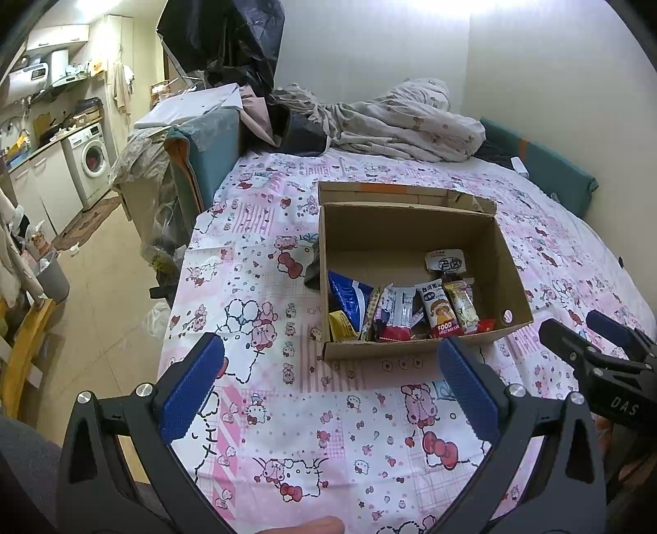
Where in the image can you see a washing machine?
(93,160)

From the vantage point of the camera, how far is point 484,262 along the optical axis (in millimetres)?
369

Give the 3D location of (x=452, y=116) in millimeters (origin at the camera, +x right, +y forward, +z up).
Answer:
(539, 886, 646)

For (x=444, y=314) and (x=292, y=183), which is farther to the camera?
(x=292, y=183)

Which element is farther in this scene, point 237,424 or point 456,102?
point 456,102

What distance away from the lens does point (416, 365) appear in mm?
313

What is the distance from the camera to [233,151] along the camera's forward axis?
759 millimetres

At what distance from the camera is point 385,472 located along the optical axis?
0.199 m

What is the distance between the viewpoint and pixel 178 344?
1.041ft

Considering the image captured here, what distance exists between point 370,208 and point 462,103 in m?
1.836

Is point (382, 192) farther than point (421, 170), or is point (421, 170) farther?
point (421, 170)

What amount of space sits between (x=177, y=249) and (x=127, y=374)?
58.6cm

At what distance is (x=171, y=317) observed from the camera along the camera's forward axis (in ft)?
1.222

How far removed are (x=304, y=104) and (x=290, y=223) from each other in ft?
2.568

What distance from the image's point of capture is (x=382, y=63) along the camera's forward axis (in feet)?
4.155

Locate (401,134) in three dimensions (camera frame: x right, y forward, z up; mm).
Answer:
(304, 955, 549)

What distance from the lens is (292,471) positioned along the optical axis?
0.648ft

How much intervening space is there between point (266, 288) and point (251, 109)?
0.805 metres
